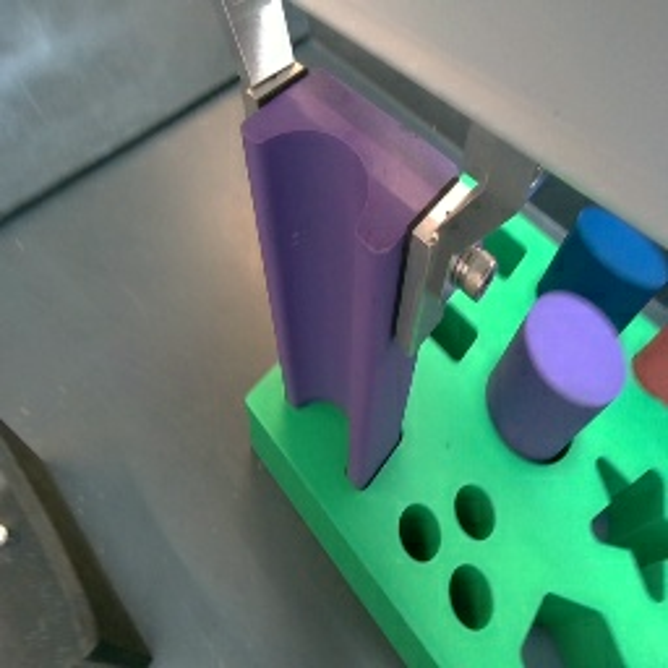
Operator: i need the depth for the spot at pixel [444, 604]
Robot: 19.1 centimeters
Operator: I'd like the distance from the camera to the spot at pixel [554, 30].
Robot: 6.0 centimeters
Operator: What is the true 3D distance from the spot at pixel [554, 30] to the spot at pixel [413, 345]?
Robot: 7.8 centimeters
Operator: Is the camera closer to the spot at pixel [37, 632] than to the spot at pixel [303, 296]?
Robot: no
